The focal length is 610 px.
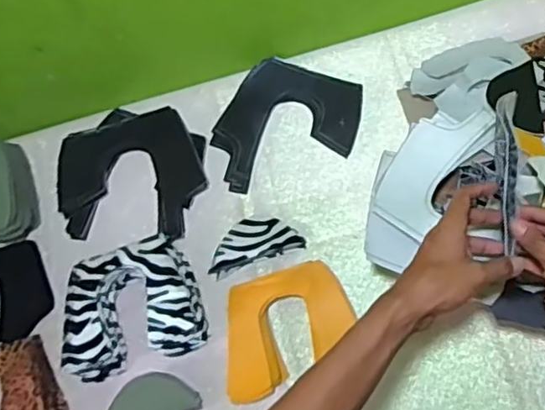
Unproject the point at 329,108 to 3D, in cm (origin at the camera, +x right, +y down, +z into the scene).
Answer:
(8.1, -13.5, 84.7)

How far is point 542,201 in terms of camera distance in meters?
0.65

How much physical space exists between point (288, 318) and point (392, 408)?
6.43 inches

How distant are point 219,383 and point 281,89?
38.7cm

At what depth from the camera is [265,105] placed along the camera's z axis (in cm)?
86.7

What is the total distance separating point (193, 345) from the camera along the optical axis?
798mm

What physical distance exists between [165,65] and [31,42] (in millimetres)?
171

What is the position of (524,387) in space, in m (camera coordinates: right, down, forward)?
(0.296, 0.214, 0.705)

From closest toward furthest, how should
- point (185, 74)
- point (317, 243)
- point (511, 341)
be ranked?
point (511, 341)
point (317, 243)
point (185, 74)

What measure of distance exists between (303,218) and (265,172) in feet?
0.28

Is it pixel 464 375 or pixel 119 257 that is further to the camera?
pixel 119 257

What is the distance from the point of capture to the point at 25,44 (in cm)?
74.6

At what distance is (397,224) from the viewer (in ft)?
2.19

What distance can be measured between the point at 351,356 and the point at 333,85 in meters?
0.46

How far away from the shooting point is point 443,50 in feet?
2.69

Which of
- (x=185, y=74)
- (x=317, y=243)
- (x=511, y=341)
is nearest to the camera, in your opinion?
(x=511, y=341)

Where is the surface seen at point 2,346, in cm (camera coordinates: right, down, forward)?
(-30.7, 15.9, 83.0)

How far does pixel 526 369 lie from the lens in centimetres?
70.8

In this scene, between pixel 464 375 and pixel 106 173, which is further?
pixel 106 173

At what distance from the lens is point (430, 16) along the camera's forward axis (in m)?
0.86

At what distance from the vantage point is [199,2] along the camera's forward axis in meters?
0.76

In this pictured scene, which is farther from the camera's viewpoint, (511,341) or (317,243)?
(317,243)

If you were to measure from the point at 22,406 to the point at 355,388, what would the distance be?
19.00 inches
